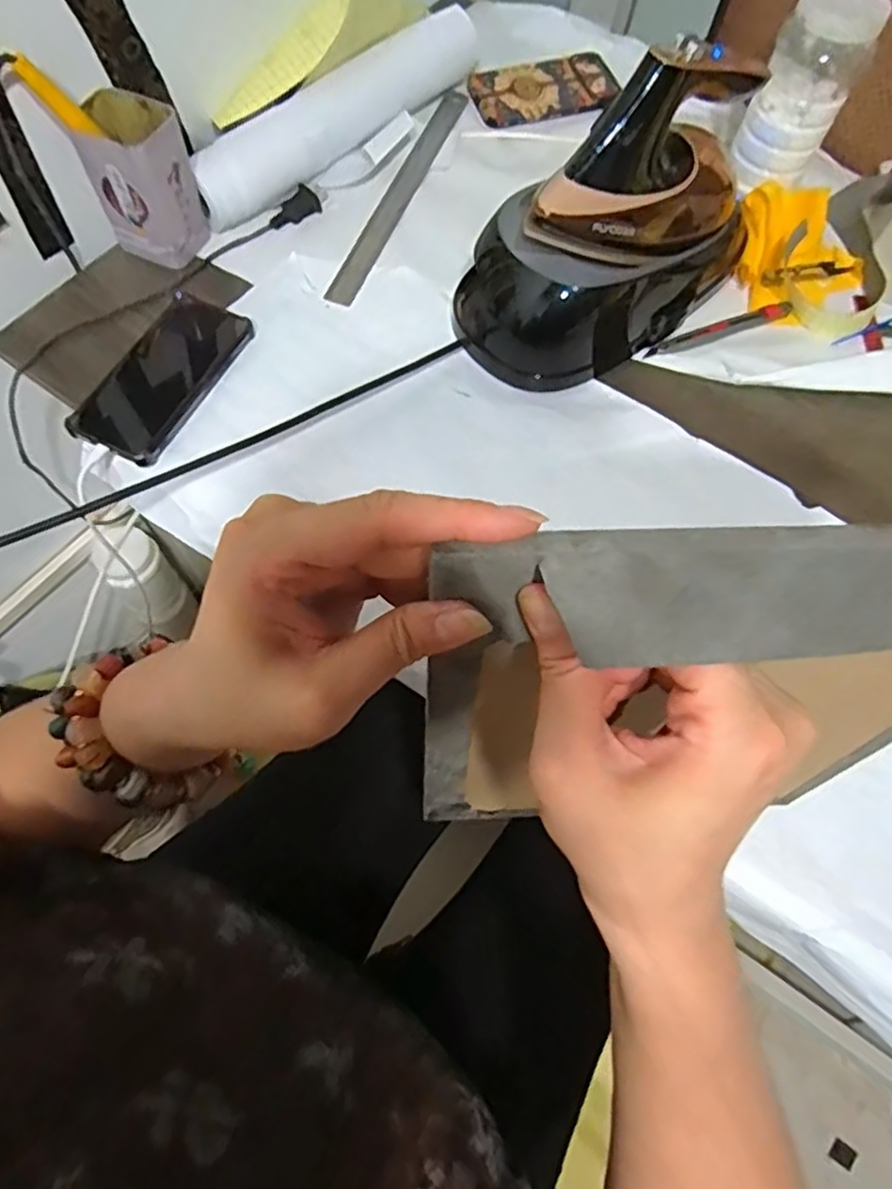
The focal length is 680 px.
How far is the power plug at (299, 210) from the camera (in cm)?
66.6
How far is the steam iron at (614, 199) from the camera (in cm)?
55.5
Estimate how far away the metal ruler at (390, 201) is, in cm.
69.0
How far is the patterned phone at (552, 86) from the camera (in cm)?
75.5
